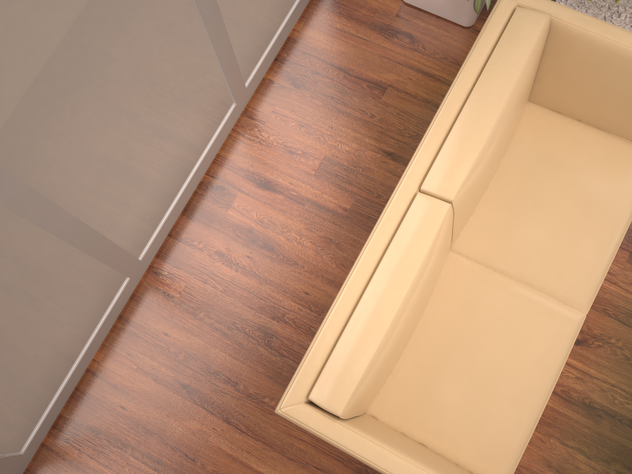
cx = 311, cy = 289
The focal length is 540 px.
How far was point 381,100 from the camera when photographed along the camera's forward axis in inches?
111

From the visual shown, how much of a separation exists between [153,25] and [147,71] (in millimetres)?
160

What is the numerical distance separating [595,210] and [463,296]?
2.08 ft

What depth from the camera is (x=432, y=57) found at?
2.86 metres

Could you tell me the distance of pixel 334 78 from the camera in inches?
113

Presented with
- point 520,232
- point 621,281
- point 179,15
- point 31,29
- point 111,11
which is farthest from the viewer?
point 621,281

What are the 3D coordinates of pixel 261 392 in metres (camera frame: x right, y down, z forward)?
(-0.24, 0.48, 2.57)

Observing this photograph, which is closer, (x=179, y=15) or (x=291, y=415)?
(x=291, y=415)

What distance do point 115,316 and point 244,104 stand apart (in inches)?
49.8

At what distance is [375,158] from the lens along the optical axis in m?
2.77

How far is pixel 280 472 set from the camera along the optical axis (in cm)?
249

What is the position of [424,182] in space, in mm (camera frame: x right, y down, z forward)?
(386, -366, 1864)

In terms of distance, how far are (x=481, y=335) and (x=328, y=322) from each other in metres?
0.70

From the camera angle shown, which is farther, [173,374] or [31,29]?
[173,374]

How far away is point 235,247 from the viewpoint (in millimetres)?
2723

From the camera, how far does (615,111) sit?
2176 millimetres

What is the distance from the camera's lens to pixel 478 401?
208cm

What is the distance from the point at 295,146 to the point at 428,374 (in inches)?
54.3

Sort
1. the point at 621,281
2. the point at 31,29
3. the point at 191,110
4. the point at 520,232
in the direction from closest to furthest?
the point at 31,29
the point at 520,232
the point at 191,110
the point at 621,281

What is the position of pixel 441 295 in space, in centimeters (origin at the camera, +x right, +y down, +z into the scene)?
(52, 2, 219)

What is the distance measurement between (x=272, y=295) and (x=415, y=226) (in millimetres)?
1025

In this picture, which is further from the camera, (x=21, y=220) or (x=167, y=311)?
(x=167, y=311)

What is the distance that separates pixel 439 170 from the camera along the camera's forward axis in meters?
1.86
